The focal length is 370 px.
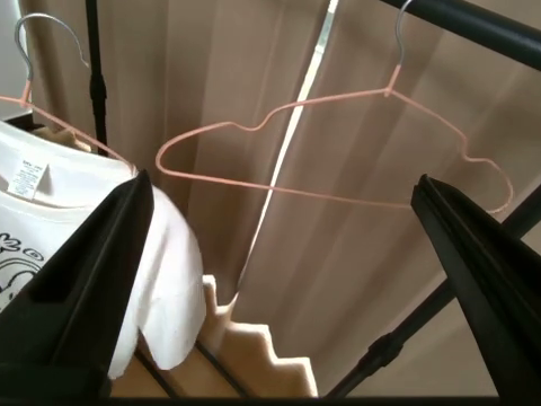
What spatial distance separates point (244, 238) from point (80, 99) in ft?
3.208

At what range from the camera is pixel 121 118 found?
1.304m

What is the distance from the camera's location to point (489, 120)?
0.551 meters

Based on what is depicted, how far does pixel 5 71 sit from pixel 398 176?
175.3 cm

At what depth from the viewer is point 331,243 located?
33.80 inches

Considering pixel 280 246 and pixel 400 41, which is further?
pixel 280 246

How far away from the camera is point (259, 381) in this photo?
1.252m

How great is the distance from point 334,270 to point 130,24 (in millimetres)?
881

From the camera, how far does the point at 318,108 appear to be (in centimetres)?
71.4

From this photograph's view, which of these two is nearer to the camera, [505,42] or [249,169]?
[505,42]

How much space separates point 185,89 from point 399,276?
0.719 m

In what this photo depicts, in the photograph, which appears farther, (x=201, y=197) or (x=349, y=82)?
(x=201, y=197)

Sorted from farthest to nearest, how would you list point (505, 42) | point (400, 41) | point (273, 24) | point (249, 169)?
point (249, 169) → point (273, 24) → point (400, 41) → point (505, 42)

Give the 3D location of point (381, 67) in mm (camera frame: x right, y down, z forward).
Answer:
(194, -237, 638)

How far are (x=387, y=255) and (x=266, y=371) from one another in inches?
27.96

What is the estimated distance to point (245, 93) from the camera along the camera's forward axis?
862 millimetres

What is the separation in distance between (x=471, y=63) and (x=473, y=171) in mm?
173

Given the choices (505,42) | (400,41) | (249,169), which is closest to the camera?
(505,42)

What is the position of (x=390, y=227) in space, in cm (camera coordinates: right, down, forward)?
(25.7, 5.1, 78.4)

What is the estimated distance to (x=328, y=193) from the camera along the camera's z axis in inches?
34.10

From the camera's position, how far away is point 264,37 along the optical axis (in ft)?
2.482

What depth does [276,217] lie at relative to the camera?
942 millimetres

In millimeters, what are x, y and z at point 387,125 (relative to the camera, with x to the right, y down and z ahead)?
(207, -138, 651)
